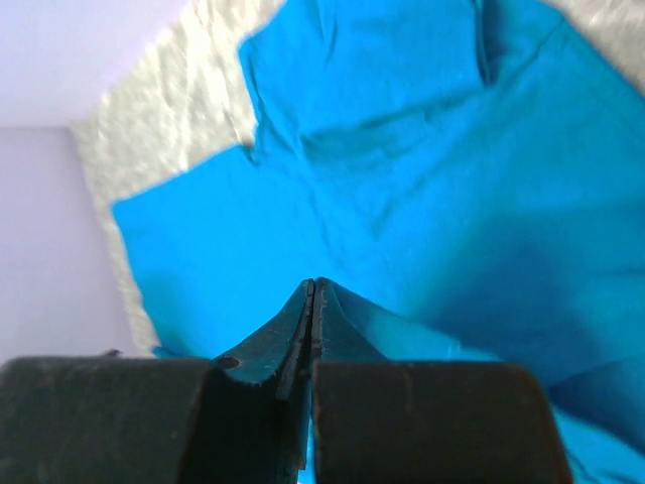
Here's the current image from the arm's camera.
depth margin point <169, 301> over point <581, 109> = 14.2in
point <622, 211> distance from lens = 6.1in
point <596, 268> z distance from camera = 6.6in
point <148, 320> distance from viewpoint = 23.6in
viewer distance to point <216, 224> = 14.8in
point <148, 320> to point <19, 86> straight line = 13.5in
